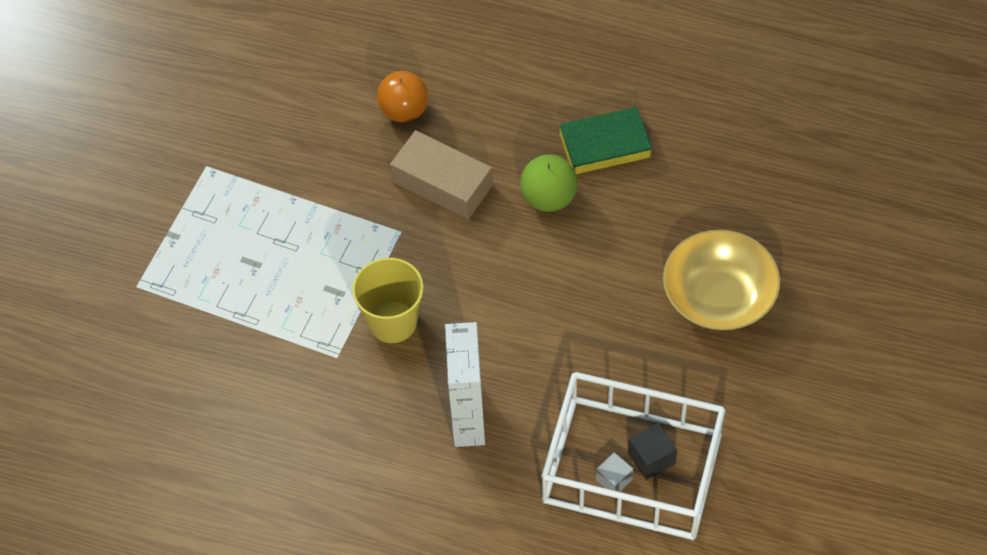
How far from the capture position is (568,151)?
2.712 meters

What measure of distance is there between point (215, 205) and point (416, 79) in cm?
32.8

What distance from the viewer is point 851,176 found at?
2706mm

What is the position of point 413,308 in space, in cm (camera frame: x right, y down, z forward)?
(-10.2, 4.0, 251.8)

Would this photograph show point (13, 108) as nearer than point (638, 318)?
No

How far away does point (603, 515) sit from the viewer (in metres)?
2.448

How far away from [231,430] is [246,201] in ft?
1.151

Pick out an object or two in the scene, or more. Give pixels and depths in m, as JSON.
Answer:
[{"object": "cup", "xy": [389, 298], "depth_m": 2.613}, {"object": "box", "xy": [441, 174], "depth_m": 2.673}]

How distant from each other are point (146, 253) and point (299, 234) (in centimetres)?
20.7

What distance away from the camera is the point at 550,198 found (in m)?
2.640

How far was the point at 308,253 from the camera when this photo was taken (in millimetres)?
2666

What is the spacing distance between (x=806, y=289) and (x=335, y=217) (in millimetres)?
643

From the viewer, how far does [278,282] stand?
2.644 metres

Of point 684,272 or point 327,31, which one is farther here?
point 327,31

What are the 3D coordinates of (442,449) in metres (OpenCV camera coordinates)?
(-0.065, 0.218, 2.510)

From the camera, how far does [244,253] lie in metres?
2.669

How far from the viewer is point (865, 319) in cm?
259.0

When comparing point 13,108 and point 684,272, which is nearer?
point 684,272
